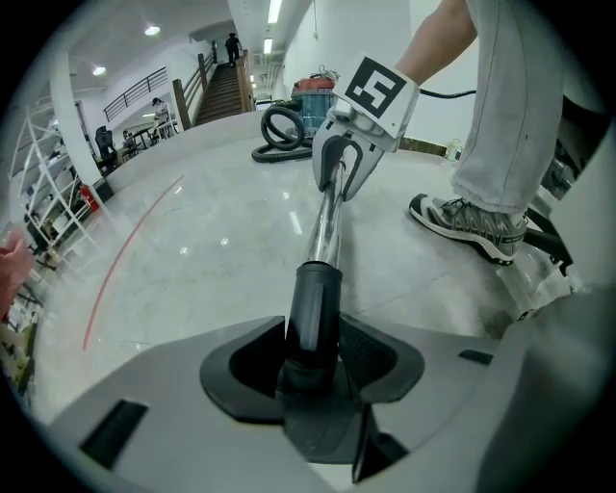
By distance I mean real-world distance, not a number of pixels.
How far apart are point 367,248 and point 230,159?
91.2cm

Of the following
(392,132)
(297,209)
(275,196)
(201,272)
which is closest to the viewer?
(392,132)

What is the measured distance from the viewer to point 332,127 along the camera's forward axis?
176 millimetres

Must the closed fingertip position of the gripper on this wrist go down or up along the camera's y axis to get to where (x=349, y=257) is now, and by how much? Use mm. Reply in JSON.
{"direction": "up", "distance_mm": 30}

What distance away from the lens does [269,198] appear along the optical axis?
36.6 cm

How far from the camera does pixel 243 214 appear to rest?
324 millimetres

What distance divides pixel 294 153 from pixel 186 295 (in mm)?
642

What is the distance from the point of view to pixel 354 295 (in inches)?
7.37

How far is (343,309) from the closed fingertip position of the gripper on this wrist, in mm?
79

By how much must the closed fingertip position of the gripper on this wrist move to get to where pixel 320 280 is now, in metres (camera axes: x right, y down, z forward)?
(0.000, -0.025, 0.000)

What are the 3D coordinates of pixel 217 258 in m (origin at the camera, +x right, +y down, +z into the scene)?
(-0.168, 0.027, 0.235)

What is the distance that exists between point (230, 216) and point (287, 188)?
17.8 centimetres

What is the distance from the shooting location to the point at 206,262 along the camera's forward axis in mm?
230

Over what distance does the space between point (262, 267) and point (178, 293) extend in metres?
0.155

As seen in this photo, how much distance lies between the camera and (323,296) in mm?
105

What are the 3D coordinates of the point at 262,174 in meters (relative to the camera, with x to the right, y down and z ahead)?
(-0.177, -0.256, 0.496)

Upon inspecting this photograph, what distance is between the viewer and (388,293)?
0.608ft

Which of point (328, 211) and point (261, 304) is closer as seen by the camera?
point (328, 211)

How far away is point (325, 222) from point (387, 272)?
0.138 metres

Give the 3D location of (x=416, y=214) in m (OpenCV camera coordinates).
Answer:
(0.241, -0.066, 0.283)

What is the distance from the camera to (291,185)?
1.363 feet

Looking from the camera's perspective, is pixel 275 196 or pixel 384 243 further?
pixel 275 196

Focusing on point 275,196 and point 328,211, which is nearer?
point 328,211

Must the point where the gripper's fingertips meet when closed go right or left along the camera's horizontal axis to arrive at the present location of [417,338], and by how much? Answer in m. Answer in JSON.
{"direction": "right", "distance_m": 0.115}

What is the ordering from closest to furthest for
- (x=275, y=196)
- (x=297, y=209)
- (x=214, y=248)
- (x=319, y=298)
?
(x=319, y=298) → (x=214, y=248) → (x=297, y=209) → (x=275, y=196)

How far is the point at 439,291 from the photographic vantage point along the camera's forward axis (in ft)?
0.581

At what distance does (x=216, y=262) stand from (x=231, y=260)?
3.0cm
